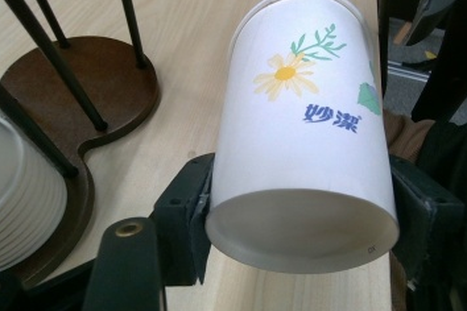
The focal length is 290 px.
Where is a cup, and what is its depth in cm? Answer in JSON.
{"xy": [305, 141], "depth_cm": 6.5}
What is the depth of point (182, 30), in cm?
27.7
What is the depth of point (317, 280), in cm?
17.9
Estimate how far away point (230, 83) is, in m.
0.088
